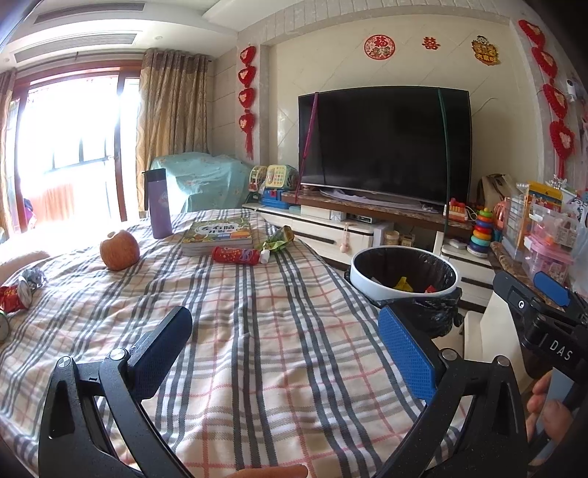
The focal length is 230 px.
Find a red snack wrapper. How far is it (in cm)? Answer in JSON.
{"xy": [221, 254], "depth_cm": 42.9}
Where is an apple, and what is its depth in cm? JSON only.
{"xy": [119, 249], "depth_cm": 37.6}
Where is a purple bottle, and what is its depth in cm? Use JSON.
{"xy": [156, 185], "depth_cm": 53.3}
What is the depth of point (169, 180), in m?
1.846
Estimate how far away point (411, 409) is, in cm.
13.8
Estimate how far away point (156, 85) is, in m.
1.802
